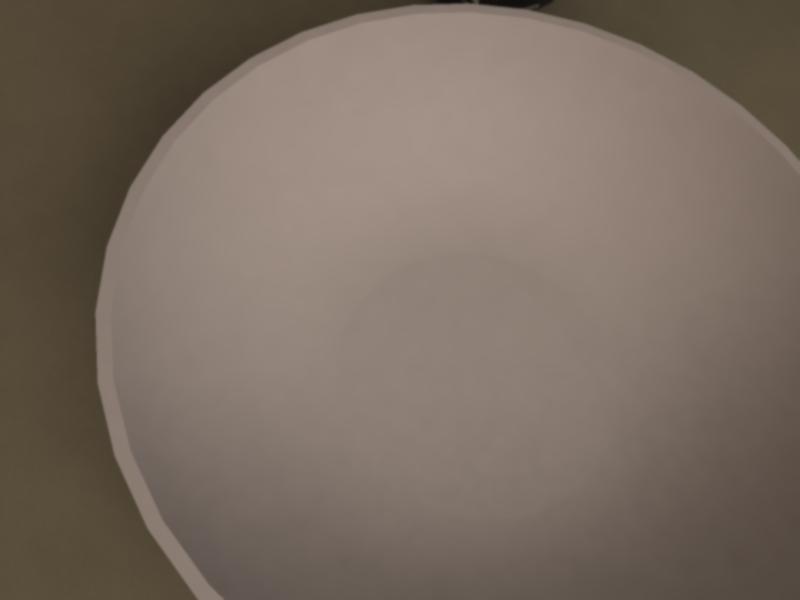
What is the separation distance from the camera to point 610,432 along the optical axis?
0.235m

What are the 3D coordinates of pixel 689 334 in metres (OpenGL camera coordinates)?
(0.077, -0.009, -0.245)

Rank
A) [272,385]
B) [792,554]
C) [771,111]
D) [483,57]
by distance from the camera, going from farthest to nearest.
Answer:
1. [771,111]
2. [483,57]
3. [272,385]
4. [792,554]

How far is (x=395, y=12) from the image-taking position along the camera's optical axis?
0.237 m

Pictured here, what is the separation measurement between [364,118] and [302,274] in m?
0.045

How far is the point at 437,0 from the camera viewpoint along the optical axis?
0.302 metres

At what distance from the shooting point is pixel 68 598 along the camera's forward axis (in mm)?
203

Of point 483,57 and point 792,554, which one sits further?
point 483,57

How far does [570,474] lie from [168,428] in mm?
99

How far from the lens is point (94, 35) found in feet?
0.905

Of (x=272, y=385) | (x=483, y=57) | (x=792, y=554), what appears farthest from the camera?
(x=483, y=57)

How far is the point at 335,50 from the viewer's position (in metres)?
0.234

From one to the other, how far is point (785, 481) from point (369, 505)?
97 millimetres

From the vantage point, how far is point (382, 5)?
0.298 metres

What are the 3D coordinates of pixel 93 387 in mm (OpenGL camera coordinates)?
(-75, -22, -226)

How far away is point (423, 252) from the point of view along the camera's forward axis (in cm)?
25.2

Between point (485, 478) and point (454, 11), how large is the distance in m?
0.120

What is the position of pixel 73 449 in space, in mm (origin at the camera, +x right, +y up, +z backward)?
(-78, -35, -218)

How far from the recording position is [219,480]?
0.198 m

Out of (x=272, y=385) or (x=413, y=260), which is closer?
(x=272, y=385)

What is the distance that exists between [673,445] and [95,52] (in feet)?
0.650

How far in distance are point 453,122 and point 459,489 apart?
3.95 inches
